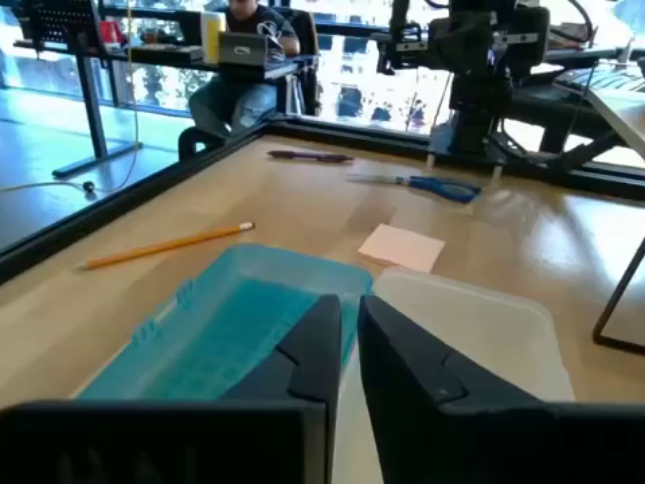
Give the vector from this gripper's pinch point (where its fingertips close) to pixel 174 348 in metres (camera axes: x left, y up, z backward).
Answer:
(0.113, -0.056, -0.197)

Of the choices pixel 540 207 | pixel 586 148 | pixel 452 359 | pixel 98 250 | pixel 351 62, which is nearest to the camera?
pixel 452 359

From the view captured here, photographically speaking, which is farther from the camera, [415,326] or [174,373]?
[174,373]

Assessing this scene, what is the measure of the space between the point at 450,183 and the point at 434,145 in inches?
4.42

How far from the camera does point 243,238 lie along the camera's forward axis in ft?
1.561

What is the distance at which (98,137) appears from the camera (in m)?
2.862

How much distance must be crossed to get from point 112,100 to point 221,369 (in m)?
3.907

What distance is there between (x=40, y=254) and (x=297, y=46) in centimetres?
207.3

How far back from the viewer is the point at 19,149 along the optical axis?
2955mm

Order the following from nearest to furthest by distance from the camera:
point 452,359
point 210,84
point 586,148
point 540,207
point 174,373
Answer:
point 452,359 → point 174,373 → point 540,207 → point 586,148 → point 210,84

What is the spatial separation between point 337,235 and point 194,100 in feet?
6.460

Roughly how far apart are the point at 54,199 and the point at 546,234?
255.7 centimetres

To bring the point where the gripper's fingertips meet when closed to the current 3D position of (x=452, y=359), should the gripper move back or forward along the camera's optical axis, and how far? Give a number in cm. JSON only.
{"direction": "back", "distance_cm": 3.6}

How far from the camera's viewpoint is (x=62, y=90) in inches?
158.89

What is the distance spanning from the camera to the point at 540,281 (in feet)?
1.459

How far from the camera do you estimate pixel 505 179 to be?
0.705m

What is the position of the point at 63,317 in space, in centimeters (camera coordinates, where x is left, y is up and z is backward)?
(20.9, -6.1, -34.2)

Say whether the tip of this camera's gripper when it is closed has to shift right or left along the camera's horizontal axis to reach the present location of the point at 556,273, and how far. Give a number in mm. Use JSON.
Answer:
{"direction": "right", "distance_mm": 238}

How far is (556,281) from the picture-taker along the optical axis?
44.7 cm

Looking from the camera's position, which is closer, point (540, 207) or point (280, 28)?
point (540, 207)

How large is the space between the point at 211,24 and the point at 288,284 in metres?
1.806

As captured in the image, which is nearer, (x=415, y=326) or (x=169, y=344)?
(x=415, y=326)

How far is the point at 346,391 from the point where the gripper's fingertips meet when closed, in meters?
0.194

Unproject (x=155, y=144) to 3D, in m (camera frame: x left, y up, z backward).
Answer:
(1.225, 0.713, -3.144)

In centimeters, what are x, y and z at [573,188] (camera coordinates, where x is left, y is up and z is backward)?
(-39.1, 8.3, -68.9)

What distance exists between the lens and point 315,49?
7.956ft

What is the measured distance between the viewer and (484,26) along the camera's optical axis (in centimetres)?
51.9
